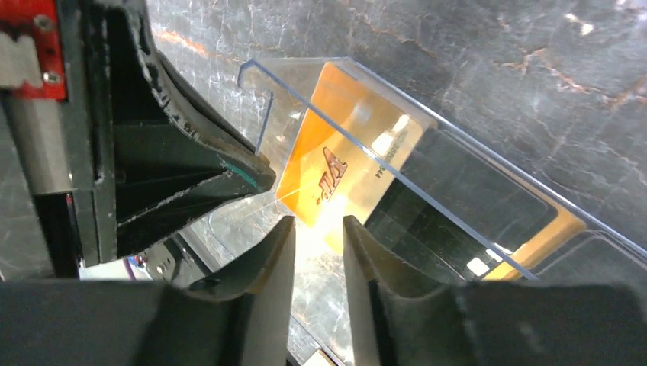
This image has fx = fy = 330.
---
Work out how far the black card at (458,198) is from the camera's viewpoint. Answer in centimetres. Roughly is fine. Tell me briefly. Maybe 15 cm.
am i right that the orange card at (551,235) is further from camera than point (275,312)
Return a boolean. true
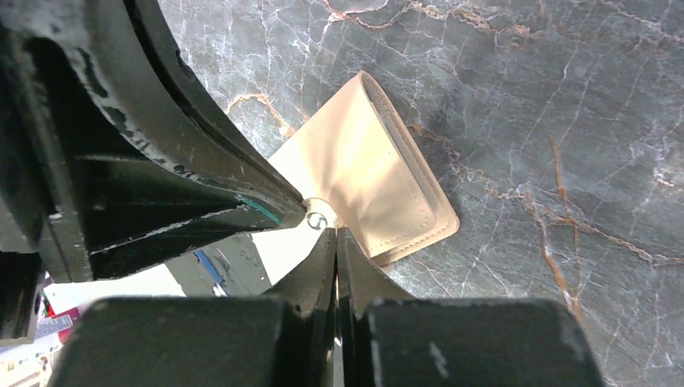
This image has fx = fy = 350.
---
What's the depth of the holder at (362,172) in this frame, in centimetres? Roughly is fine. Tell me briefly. Depth: 14 cm.
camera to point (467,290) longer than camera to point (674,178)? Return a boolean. true
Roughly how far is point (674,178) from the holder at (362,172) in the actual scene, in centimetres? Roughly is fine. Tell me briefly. approx 10 cm
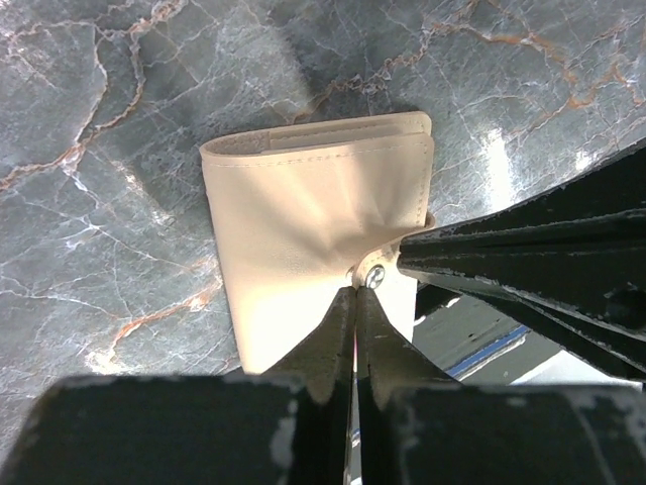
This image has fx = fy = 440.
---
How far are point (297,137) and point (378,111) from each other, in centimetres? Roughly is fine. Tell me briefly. Around 3 cm, point to point.
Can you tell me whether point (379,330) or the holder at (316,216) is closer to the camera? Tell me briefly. Point (379,330), it seems.
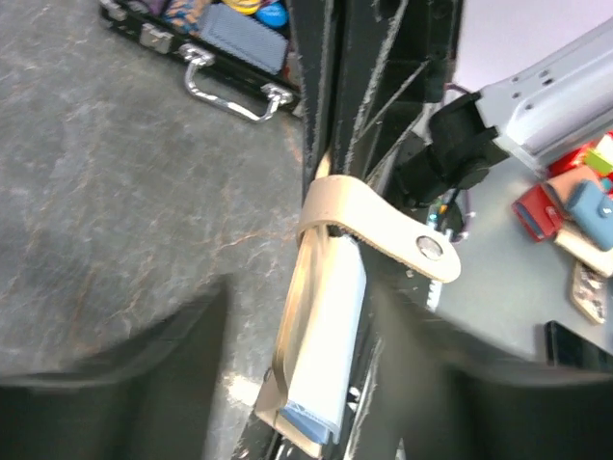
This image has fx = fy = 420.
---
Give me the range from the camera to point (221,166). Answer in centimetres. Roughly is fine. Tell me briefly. Roughly 44 cm from the viewpoint.
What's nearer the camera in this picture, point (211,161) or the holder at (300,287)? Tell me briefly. The holder at (300,287).
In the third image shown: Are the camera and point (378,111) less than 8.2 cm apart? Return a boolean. false
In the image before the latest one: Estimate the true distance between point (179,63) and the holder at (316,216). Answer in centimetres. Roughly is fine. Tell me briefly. About 6 cm apart.
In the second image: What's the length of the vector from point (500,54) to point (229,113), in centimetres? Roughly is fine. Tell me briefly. Estimated: 17 cm.
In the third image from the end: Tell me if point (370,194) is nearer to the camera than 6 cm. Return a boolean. false
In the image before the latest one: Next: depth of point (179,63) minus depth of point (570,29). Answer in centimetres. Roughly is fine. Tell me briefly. I'd say -3 cm.
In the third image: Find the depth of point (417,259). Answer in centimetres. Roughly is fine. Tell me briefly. 14 cm, roughly.
